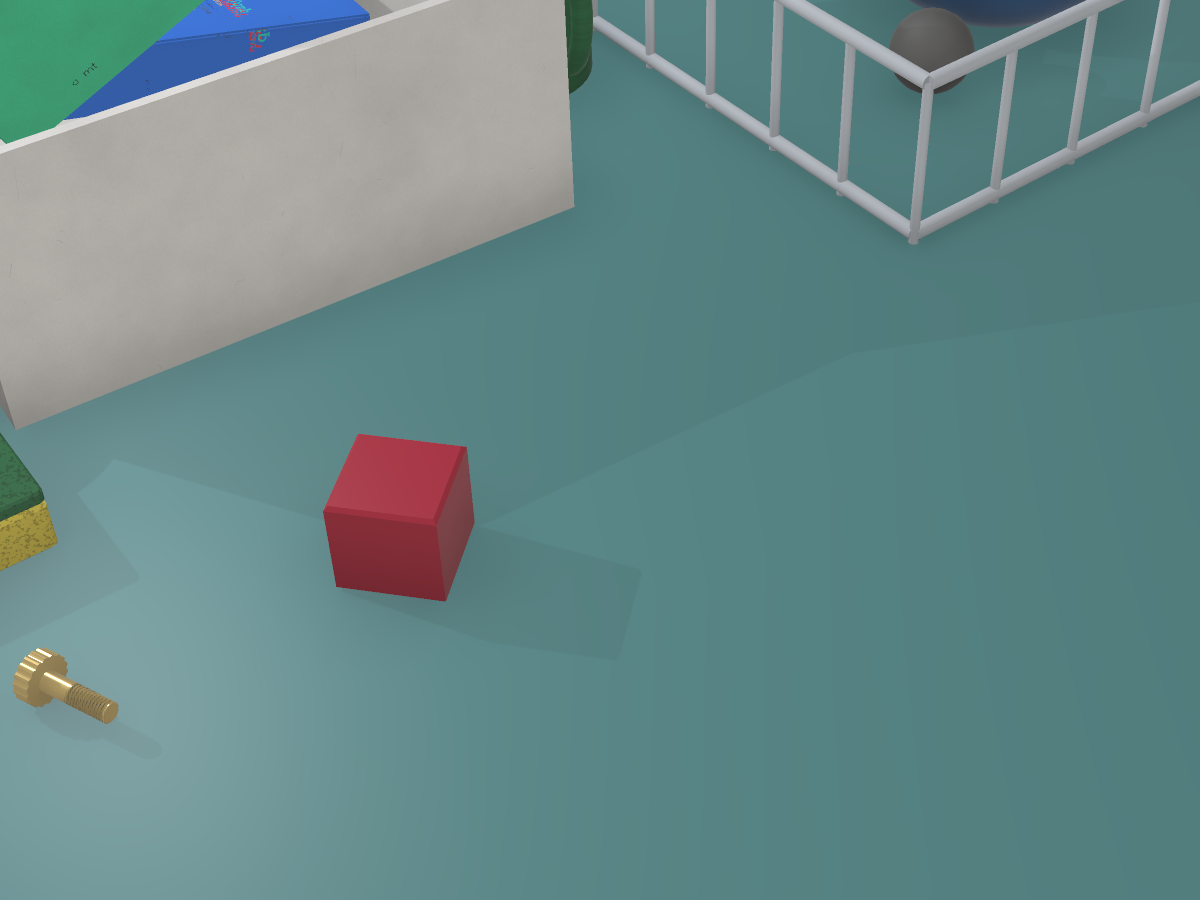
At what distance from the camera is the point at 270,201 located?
2.523ft

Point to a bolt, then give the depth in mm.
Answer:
(53, 682), 648 mm

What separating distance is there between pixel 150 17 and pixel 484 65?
0.441 feet

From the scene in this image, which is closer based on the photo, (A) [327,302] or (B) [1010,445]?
(B) [1010,445]

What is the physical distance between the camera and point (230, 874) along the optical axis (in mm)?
605

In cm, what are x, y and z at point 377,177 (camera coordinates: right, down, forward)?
(-9.1, -11.1, 79.2)

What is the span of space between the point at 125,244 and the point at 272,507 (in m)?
0.12

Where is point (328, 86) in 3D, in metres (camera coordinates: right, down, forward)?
(-0.105, -0.141, 0.753)

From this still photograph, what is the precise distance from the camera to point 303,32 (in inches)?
34.38

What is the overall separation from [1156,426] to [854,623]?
6.27 inches

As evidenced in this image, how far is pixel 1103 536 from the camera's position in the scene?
702 mm

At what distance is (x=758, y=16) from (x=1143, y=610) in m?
0.42

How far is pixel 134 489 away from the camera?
0.74m

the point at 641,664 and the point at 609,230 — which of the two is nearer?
the point at 641,664

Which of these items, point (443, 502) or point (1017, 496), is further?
point (1017, 496)

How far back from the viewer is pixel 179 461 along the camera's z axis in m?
0.75

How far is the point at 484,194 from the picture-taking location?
2.721 feet

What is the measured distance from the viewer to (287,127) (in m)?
0.75
